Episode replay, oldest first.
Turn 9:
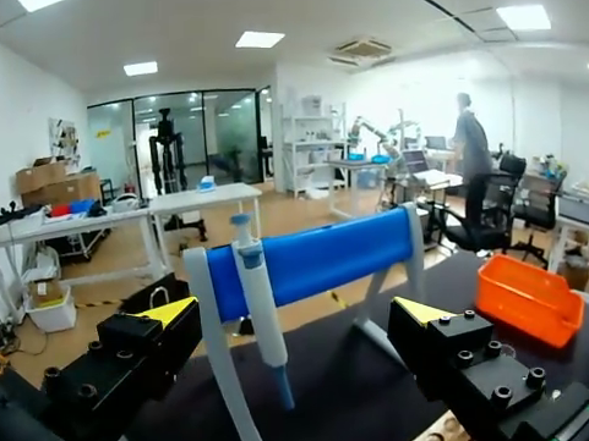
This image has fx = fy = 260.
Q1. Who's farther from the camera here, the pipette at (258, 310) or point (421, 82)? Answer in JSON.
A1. {"answer": "point (421, 82)"}

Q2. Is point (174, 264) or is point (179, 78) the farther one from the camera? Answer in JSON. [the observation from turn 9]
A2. {"answer": "point (179, 78)"}

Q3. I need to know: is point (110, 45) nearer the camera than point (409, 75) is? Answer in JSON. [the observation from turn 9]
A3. {"answer": true}

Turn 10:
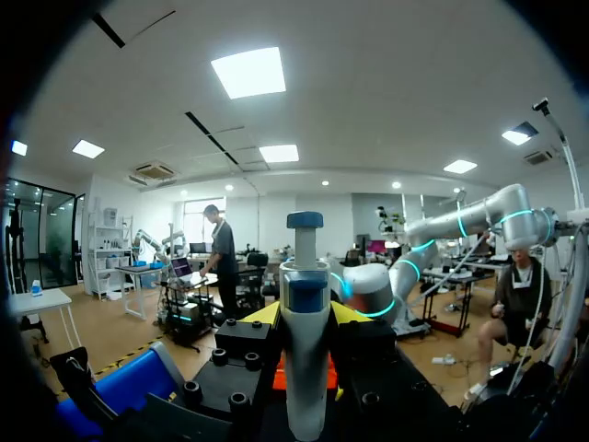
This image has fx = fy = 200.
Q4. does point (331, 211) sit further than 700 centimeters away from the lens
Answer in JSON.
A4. {"answer": false}

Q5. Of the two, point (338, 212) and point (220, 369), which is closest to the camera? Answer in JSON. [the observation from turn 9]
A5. {"answer": "point (220, 369)"}

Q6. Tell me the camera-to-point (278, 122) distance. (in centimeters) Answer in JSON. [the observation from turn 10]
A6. {"answer_cm": 219}

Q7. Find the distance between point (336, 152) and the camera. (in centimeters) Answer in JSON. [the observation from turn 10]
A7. {"answer_cm": 315}

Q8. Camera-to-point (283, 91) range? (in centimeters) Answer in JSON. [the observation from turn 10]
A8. {"answer_cm": 154}

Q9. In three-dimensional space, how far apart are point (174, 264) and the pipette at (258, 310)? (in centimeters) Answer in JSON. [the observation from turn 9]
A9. {"answer_cm": 245}

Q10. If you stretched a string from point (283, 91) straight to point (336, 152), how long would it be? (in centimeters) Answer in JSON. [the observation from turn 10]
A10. {"answer_cm": 179}

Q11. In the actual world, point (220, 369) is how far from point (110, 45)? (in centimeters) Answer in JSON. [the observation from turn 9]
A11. {"answer_cm": 389}

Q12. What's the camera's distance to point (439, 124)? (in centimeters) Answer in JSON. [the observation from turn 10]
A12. {"answer_cm": 185}

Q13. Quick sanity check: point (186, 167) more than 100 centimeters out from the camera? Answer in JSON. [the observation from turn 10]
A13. {"answer": true}

